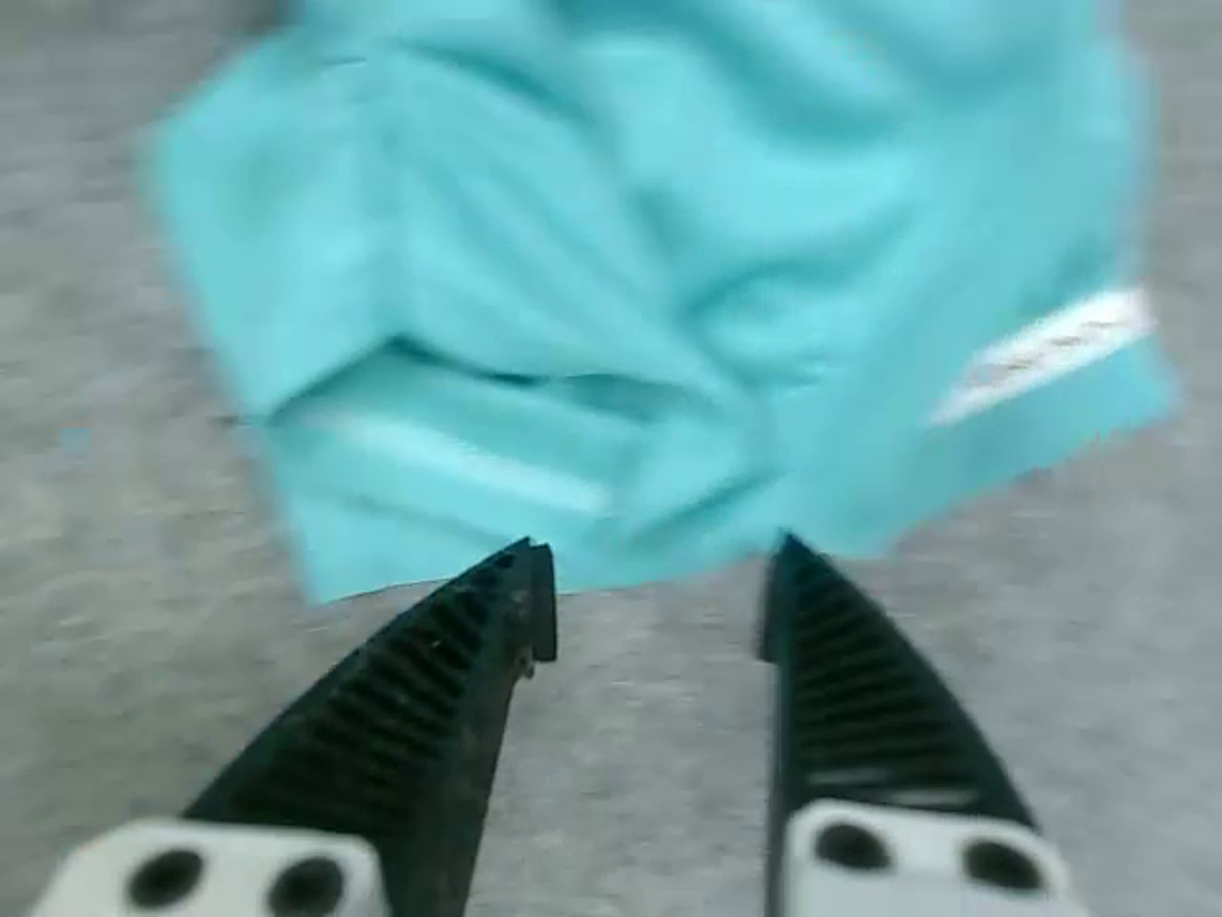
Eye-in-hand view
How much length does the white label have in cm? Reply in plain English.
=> It measures roughly 5.4 cm.
